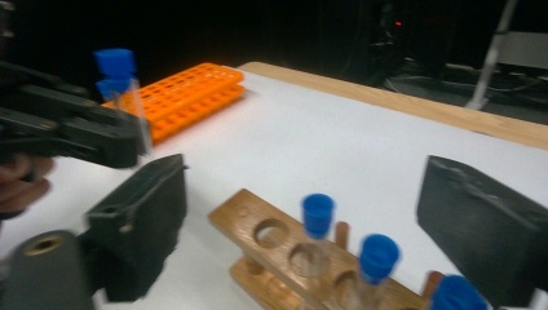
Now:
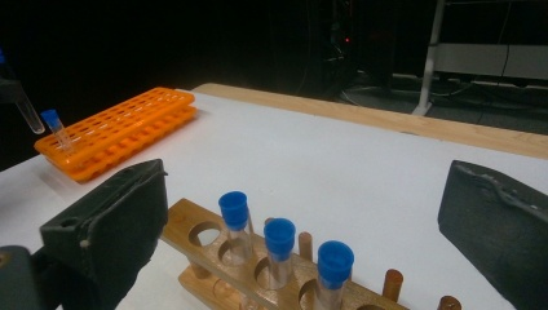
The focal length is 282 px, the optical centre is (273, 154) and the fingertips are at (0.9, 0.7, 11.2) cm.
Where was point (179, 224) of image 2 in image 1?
[240, 218]
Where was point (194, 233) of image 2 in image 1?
[257, 229]
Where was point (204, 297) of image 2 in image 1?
[257, 295]
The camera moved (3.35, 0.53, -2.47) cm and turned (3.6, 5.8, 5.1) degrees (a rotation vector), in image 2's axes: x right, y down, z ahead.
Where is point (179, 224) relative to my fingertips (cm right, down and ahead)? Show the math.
Same point in image 1: (240, 218)
Lens distortion: small
With the camera's turn undone = (240, 218) rotated by (-3.6, -5.8, -5.1) degrees = (217, 242)
Disparity in x = 217 - 179 = 38 px
Pixels from centre = 217 - 273 = -56 px
Depth = (focal length * move right - pixels from centre * move ahead) / disparity = (282 * 3.35 - (-56) * (-2.47)) / 38 = (944.7 - 138.32) / 38 = 806.38 / 38 = 21.2 cm
Right of the camera = (x - centre x) * depth / focal length = (179 - 273) * 21.2 / 282 = -7.1 cm
Down from the camera = (y - centre y) * depth / focal length = (224 - 154) * 21.2 / 282 = 5.3 cm
Offset = (right, down, depth) - fingertips = (-7.1, 5.3, 21.2) - (0.9, 0.7, 11.2) = (-8.0, 4.6, 10.0) cm
Would the fingertips close on that exact spot? no
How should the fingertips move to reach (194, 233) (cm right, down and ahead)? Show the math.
Same point in image 1: (257, 229)
Lens distortion: small
With the camera's turn undone = (257, 229) rotated by (-3.6, -5.8, -5.1) degrees = (235, 252)
Disparity in x = 235 - 194 = 41 px
Pixels from centre = 235 - 273 = -38 px
Depth = (focal length * move right - pixels from centre * move ahead) / disparity = (282 * 3.35 - (-38) * (-2.47)) / 41 = (944.7 - 93.86) / 41 = 850.84 / 41 = 20.8 cm
Right of the camera = (x - centre x) * depth / focal length = (194 - 273) * 20.8 / 282 = -5.8 cm
Down from the camera = (y - centre y) * depth / focal length = (233 - 154) * 20.8 / 282 = 5.8 cm
Offset = (right, down, depth) - fingertips = (-5.8, 5.8, 20.8) - (0.9, 0.7, 11.2) = (-6.7, 5.1, 9.6) cm
Would the fingertips close on that exact spot? no
